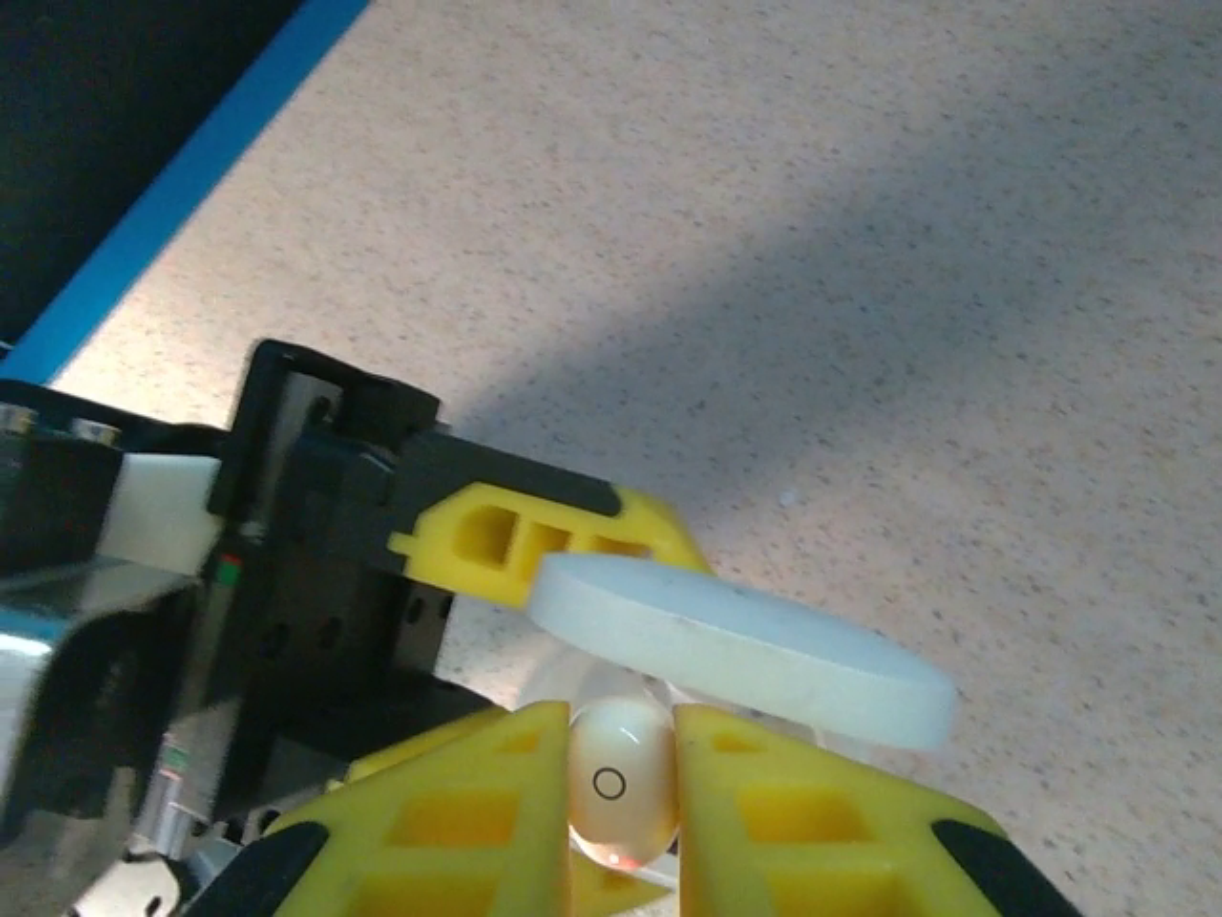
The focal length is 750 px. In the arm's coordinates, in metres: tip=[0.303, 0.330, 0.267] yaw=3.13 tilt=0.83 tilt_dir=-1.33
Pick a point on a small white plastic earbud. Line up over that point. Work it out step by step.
Small white plastic earbud: at (621, 791)
Spot straight below the gripper: (624, 743)
Offset right in the picture ≈ 0.001 m
Offset up in the picture ≈ -0.005 m
Picture right, in the arm's axes = (cos(yaw), sin(yaw)) = (cos(3.13), sin(3.13)) = (-1.000, 0.012)
Picture up, in the arm's axes = (-sin(yaw), cos(yaw)) = (-0.012, -1.000)
Move = offset right × picture right + offset up × picture up = 0.001 × (-1.000, 0.012) + (-0.005) × (-0.012, -1.000) = (-0.001, 0.005) m
Target = tip + move = (0.303, 0.330) + (-0.001, 0.005) = (0.302, 0.335) m
Distance to move = √((-0.001)² + 0.005²) = 0.005 m
Lined up before moving (within 0.02 m)? 0.005 < 0.02, so yes
